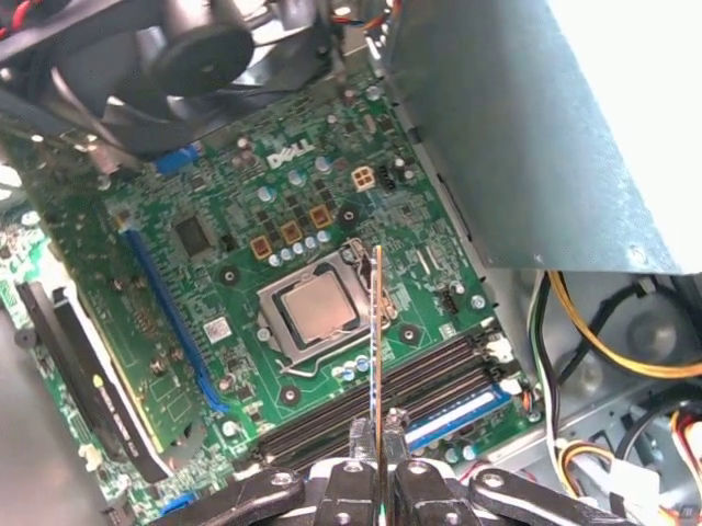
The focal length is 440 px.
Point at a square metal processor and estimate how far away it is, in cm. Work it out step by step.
Position in the image: (318, 306)
Endpoints: (305, 281), (332, 333)
Apparent size = √((332 − 305)² + (333 − 281)²) = 59 px
Actual size ≈ 3.3 cm
Distance = focal length × actual size ÷ apparent size = 440 × 3.3 ÷ 59 = 24.6 cm
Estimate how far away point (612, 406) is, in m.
0.256
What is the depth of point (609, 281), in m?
0.260
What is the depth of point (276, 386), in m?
0.245
